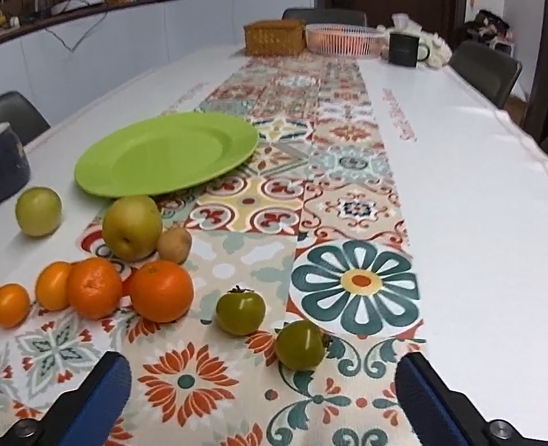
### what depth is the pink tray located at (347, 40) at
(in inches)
35.1 in

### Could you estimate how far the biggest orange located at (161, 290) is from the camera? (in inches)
7.9 in

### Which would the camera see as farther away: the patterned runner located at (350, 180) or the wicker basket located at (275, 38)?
the wicker basket

